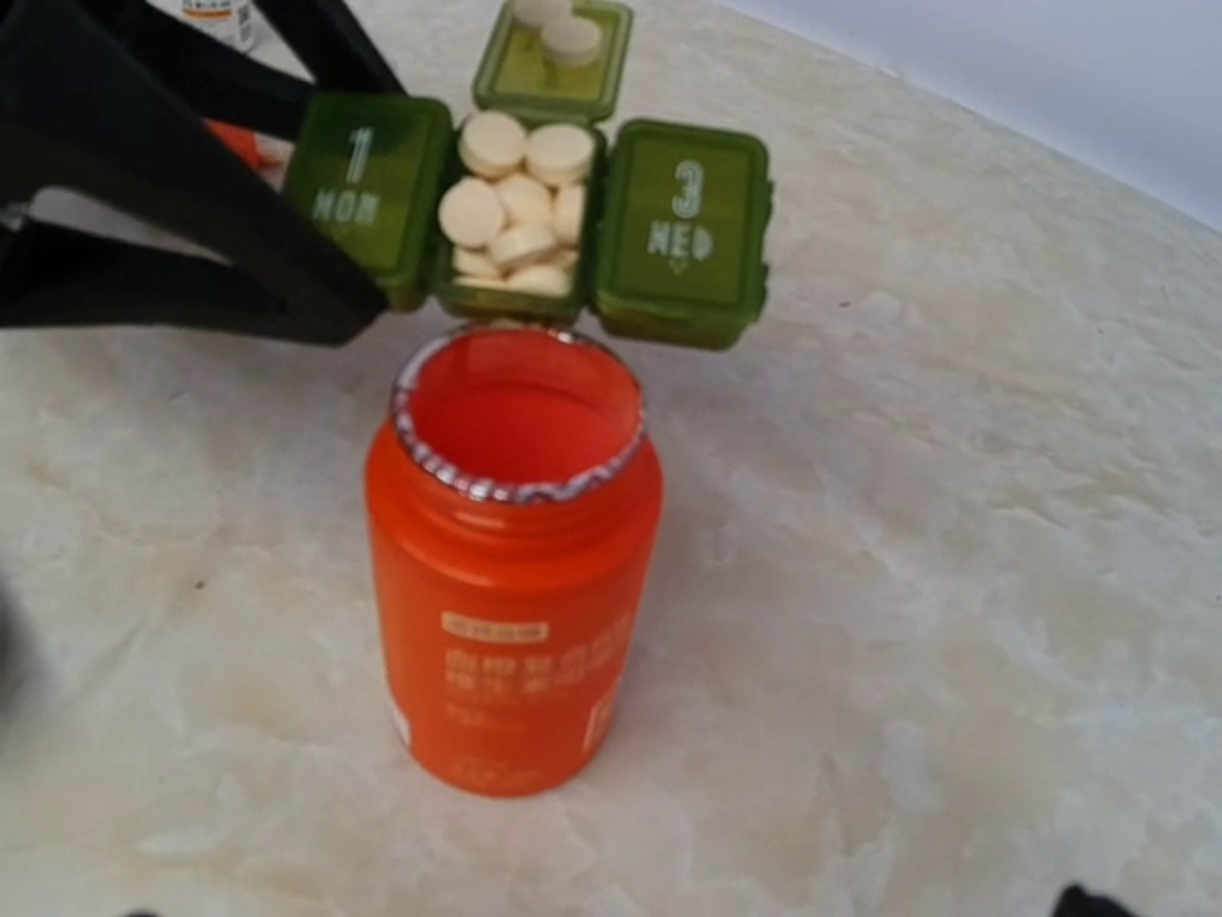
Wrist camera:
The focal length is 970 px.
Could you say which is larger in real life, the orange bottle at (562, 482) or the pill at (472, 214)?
orange bottle
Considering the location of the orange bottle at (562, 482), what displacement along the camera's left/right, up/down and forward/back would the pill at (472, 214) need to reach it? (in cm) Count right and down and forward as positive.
+1.6, +4.6, -1.7
